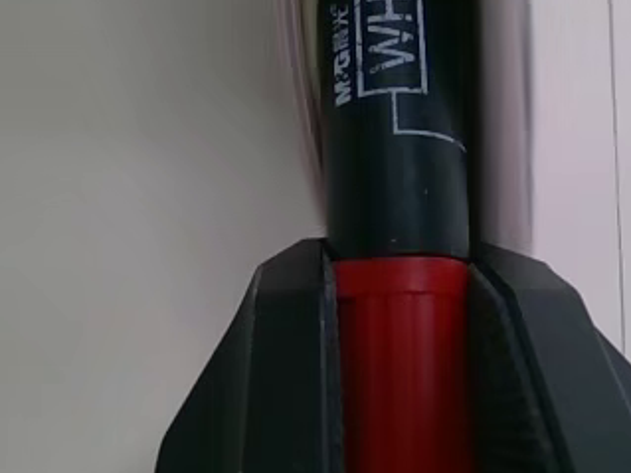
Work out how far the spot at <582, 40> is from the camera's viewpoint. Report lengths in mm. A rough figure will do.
284 millimeters.
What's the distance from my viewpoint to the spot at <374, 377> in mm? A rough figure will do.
82 millimeters.
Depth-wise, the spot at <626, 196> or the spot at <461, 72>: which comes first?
The spot at <461, 72>.
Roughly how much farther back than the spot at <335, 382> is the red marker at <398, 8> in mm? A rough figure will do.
21 millimeters.
